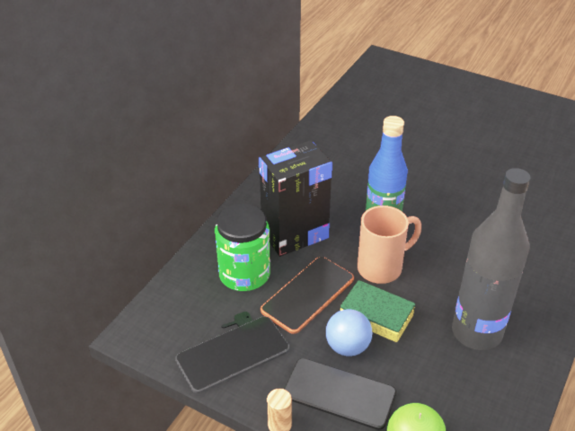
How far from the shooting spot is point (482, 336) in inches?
43.28

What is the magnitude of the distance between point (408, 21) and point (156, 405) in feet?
7.576

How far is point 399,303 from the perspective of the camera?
115.0 cm

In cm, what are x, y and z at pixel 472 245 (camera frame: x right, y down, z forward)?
(24.7, 4.0, 102.4)

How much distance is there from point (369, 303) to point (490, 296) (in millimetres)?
190

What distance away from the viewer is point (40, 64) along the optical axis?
111.9 centimetres

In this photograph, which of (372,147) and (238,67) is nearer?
(372,147)

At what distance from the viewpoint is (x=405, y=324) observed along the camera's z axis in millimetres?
1140

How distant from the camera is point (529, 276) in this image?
1229mm

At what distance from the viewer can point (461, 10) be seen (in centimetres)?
358.1

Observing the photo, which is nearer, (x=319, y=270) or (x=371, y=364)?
(x=371, y=364)

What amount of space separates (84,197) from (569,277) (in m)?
0.818

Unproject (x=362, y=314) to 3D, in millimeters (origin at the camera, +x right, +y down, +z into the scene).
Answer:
(108, 142, 1097)

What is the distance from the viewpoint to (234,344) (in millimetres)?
1120

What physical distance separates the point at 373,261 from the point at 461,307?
0.527 ft

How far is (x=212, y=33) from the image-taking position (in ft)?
4.943

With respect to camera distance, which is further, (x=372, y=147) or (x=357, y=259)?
(x=372, y=147)
